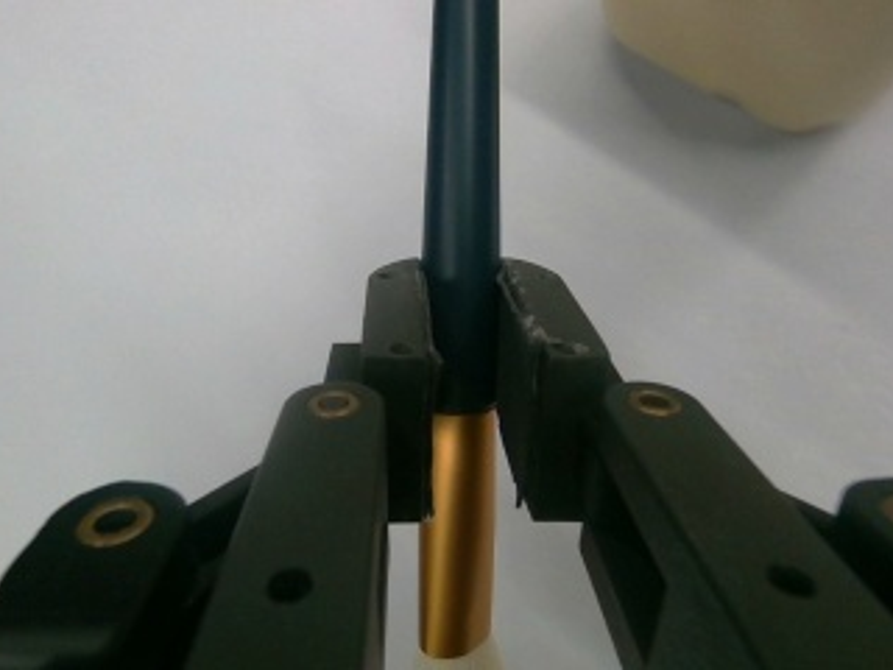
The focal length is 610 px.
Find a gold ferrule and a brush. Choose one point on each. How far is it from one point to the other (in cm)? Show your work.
Gold ferrule: pixel (459, 531), depth ≈ 9.5 cm
Brush: pixel (459, 280), depth ≈ 9.0 cm
Offset in the image plane ≈ 3.9 cm
Depth offset = 9.5 - 9.0 = 0.5 cm
Total distance = √(offset in the image plane² + depth offset²) = √(3.9² + 0.5²) = 3.9 cm
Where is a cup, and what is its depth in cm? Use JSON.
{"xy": [785, 54], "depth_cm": 14.2}
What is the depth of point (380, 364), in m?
0.077
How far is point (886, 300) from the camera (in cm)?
15.8
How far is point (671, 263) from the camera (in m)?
0.174
